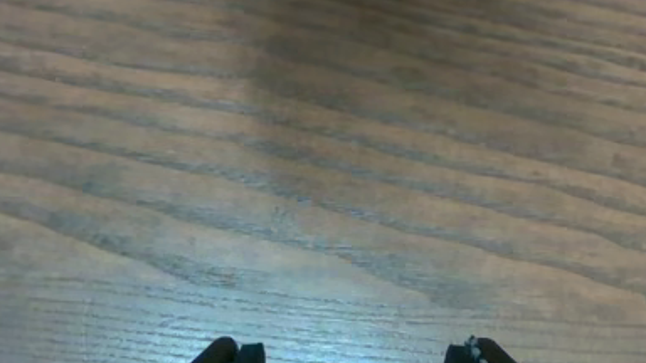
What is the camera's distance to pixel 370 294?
189 millimetres

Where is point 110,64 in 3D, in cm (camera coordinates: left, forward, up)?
(6.9, 18.1, 3.8)

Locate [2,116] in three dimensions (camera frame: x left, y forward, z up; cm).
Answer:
(10.4, 18.2, 2.1)

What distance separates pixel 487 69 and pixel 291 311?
4.19 inches

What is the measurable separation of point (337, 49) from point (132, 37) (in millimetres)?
67

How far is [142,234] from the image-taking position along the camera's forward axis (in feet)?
0.611

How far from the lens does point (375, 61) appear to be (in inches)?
7.18

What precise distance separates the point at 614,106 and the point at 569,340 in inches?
3.35

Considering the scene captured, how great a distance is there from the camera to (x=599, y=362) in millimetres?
193

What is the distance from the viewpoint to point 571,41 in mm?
183

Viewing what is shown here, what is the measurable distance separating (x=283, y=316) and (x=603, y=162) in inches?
4.89

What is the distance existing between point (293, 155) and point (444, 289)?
7.0cm

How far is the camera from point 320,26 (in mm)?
181

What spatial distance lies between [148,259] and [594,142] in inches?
6.25

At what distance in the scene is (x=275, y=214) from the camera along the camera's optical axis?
0.186 m

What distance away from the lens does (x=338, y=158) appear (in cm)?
18.5

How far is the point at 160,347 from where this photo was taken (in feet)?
0.622

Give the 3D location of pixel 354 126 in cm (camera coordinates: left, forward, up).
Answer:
(-1.1, 18.4, 1.8)
